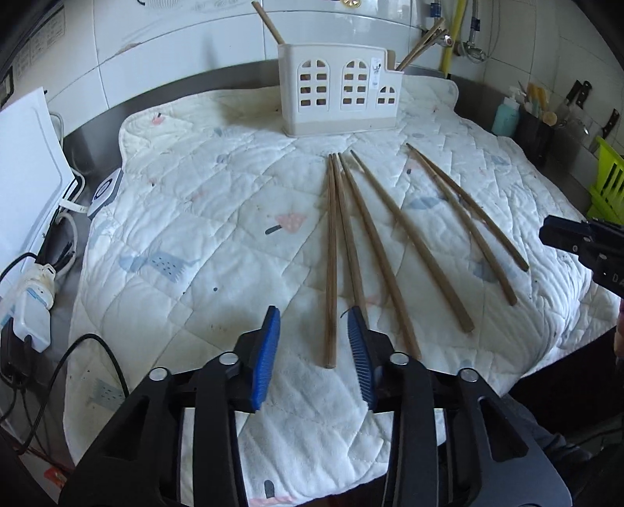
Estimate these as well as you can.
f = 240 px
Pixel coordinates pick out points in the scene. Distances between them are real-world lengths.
Distance (pixel (146, 218), pixel (421, 158)):
34.3 cm.
pixel (389, 335) distance from lens:
13.8 cm.
camera depth of pixel (126, 235):
19.4 cm.
pixel (180, 203) z distance from camera:
22.4 cm.
nearer item, pixel (334, 447) vs pixel (421, 158):
Pixel (334, 447).
distance pixel (389, 335) to pixel (334, 447):
7.6 cm.
